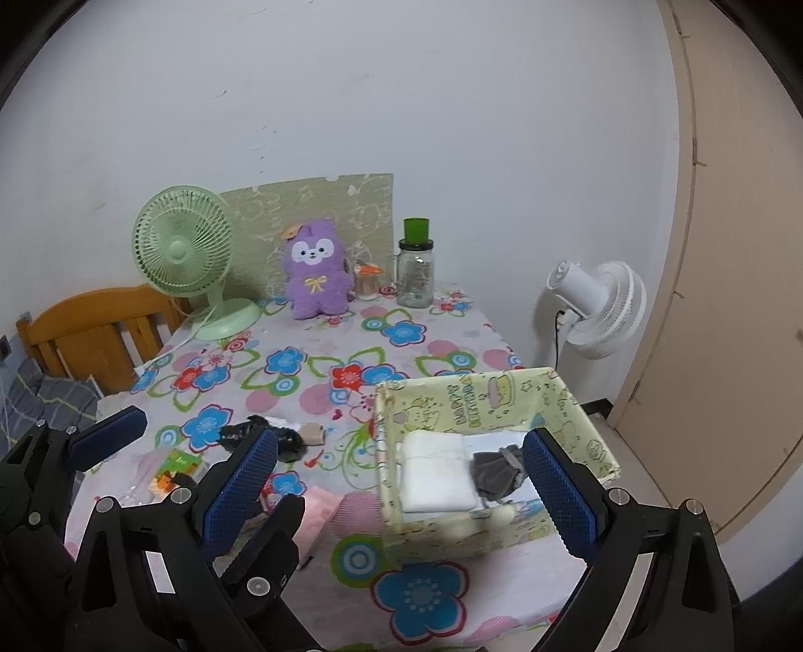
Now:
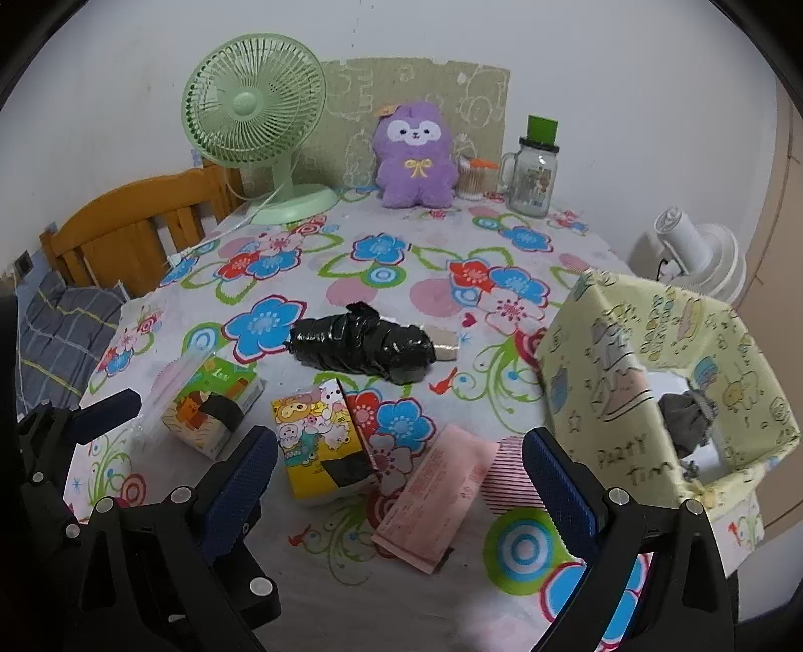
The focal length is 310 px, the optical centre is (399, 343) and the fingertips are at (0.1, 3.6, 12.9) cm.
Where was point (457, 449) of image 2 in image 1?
[314, 499]
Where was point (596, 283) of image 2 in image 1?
[386, 390]
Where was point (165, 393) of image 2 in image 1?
[147, 473]
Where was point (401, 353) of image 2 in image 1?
[278, 445]
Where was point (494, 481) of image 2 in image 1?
[338, 518]
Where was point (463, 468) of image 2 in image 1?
[316, 510]
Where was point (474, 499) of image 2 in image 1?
[323, 528]
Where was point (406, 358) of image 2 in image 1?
[282, 448]
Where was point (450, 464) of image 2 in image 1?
[309, 508]
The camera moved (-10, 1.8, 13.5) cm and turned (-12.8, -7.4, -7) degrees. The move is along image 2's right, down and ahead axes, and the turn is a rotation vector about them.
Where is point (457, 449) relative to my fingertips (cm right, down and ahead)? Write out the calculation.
Match in image 1: (314, 499)
Lens distortion: too large to triangulate
Depth by eye ≈ 18.5 cm
Right of the camera ≈ 3.7 cm
Down from the camera ≈ 6.6 cm
From the fingertips = (right, down, depth) - fingertips = (3.7, 6.6, 18.5) - (0.1, 3.6, 12.9) = (3.6, 3.0, 5.6) cm
If I closed now, would that point be between the fingertips? no
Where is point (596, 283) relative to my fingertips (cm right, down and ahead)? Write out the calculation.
Match in image 1: (386, 390)
Lens distortion: too large to triangulate
Depth by eye ≈ 15.5 cm
Right of the camera ≈ 11.8 cm
Down from the camera ≈ -3.6 cm
From the fingertips = (right, down, depth) - fingertips = (11.8, -3.6, 15.5) - (0.1, 3.6, 12.9) = (11.7, -7.2, 2.6) cm
If I closed now, would that point be between the fingertips? no
